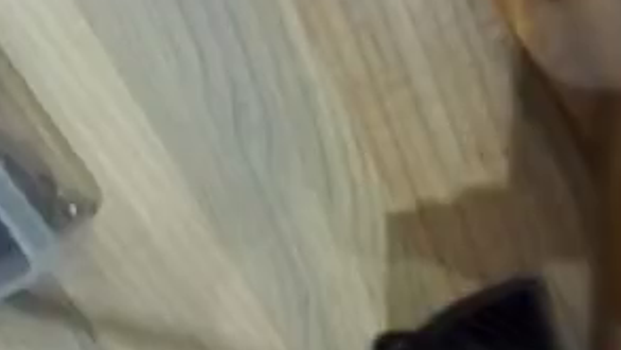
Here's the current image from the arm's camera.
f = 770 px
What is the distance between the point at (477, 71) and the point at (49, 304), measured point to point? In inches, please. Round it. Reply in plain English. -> Around 5 in.
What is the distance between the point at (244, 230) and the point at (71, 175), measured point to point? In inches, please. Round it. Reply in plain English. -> Around 2 in.
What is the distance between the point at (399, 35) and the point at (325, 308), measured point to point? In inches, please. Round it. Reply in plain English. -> Around 3 in.
